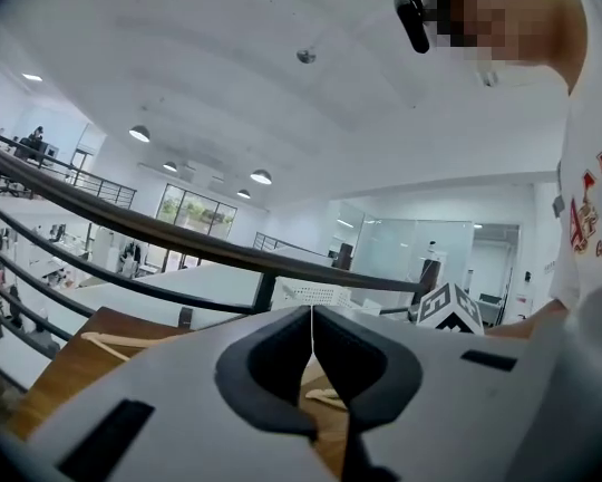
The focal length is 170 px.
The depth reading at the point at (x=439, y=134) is 1.5 m.
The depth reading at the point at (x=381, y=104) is 2.1 m.
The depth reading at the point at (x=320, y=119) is 3.0 m.
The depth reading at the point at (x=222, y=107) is 3.1 m.
